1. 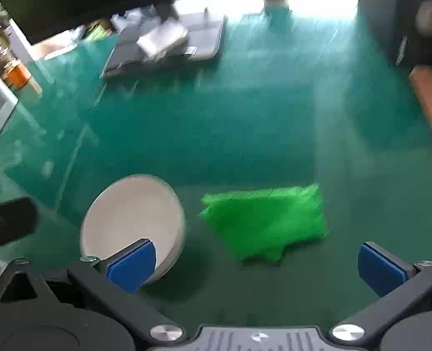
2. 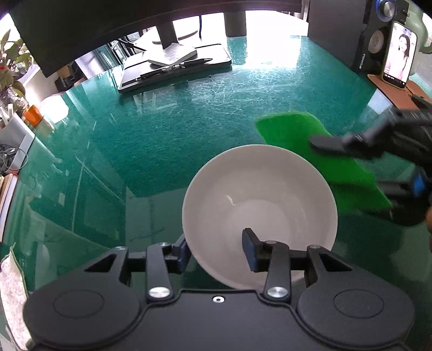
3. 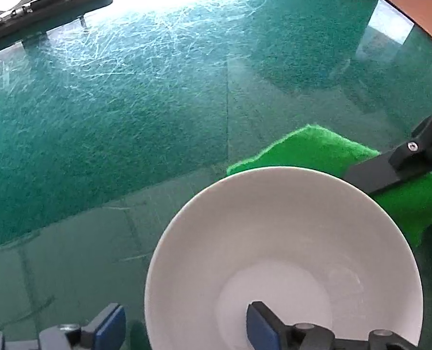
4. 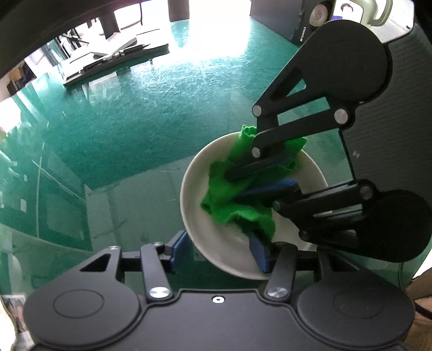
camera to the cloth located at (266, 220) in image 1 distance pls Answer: I'd say 286mm.
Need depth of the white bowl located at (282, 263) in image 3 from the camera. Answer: About 152mm from the camera.
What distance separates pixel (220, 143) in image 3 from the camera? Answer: The camera is 226mm from pixel (220, 143) in image 3.
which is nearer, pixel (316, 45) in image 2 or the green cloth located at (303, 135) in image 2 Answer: The green cloth located at (303, 135) in image 2, I think.
